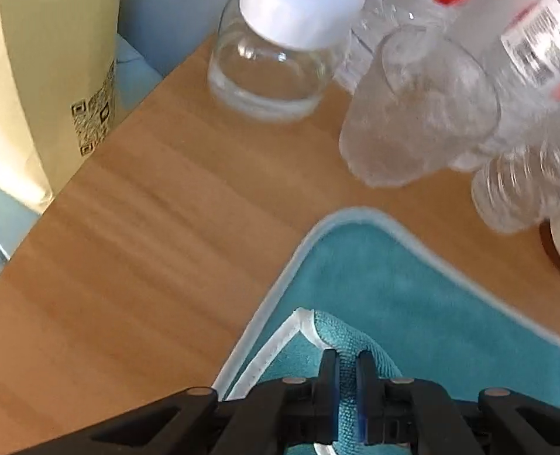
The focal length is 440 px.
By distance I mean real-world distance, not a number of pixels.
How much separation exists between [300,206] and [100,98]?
14.4cm

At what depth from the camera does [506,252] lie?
29.6 cm

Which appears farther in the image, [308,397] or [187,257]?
[187,257]

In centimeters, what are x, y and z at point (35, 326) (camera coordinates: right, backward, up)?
(-13.0, -20.0, -4.8)

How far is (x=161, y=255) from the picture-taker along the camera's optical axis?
0.23 metres

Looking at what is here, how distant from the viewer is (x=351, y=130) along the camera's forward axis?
0.851ft

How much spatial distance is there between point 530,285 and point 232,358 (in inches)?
8.85

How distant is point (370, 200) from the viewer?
279 millimetres

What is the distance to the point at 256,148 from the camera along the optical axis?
271 mm

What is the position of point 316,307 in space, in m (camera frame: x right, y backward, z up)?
(0.020, -0.242, -0.045)

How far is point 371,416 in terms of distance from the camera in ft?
0.31

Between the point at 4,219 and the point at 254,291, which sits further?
the point at 4,219

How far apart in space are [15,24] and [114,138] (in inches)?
4.03

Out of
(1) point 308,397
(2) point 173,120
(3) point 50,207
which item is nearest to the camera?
(1) point 308,397

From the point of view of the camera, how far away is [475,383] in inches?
9.67

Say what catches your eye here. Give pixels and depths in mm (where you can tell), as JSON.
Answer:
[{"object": "drinking glass", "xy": [416, 122]}, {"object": "wooden table", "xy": [126, 227], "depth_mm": 232}, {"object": "teal towel", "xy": [442, 321], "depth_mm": 257}, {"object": "lidded glass jar", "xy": [284, 40]}]

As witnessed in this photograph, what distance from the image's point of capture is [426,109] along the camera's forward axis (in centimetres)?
22.6

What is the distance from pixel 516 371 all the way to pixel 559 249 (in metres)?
0.11
